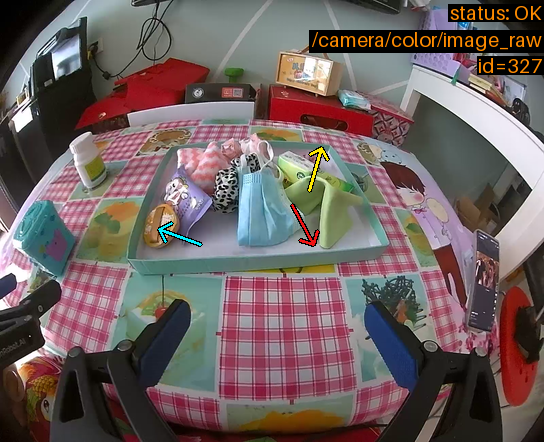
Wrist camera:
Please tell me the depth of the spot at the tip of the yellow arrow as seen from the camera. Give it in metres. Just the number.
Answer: 0.355
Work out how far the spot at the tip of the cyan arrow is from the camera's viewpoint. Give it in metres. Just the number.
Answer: 0.209
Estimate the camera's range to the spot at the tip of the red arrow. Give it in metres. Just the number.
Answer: 0.244
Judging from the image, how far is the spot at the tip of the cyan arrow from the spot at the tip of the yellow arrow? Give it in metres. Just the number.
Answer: 0.304
